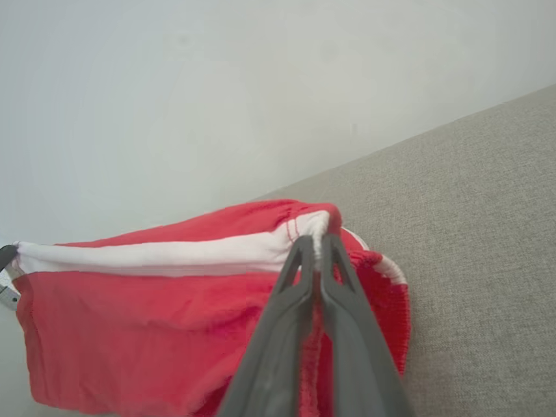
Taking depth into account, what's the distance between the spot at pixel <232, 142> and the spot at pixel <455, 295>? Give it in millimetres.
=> 532 mm.
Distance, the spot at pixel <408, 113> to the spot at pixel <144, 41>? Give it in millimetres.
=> 454 mm.
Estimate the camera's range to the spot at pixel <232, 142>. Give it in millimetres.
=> 632 mm.
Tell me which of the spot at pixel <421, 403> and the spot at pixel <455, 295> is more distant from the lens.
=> The spot at pixel <455, 295>.
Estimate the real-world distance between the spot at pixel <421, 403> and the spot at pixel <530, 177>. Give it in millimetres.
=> 169 mm.
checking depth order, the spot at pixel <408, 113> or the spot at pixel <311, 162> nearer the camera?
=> The spot at pixel <408, 113>.
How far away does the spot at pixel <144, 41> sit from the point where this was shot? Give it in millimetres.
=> 590 mm.
